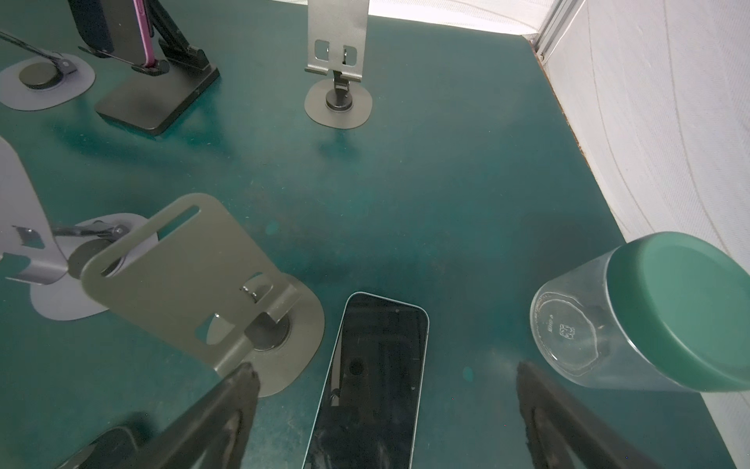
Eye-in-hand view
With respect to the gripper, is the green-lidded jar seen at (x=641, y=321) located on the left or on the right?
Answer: It's right for the green-lidded jar seen at (x=641, y=321).
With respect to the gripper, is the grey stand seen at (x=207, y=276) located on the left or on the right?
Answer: It's left for the grey stand seen at (x=207, y=276).
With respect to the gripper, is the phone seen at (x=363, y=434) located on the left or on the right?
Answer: It's left for the phone seen at (x=363, y=434).
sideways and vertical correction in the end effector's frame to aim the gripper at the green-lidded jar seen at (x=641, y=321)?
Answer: The alignment correction needed for the green-lidded jar seen at (x=641, y=321) in gripper coordinates is 141 mm to the right and 21 mm down.
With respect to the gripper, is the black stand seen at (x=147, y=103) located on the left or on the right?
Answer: It's left for the black stand seen at (x=147, y=103).
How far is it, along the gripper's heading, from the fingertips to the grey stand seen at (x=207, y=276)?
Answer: Close to 50 mm.
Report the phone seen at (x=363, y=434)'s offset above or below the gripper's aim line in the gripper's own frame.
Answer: The up/down move of the end effector in its own frame that lines it up with the phone seen at (x=363, y=434) is 119 mm down.
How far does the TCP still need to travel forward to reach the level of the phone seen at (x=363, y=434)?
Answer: Looks like 43 mm.
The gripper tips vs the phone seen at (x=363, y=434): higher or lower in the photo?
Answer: In the photo, the gripper tips appear higher than the phone seen at (x=363, y=434).
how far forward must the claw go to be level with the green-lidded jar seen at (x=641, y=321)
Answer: The green-lidded jar seen at (x=641, y=321) is 44 mm ahead.
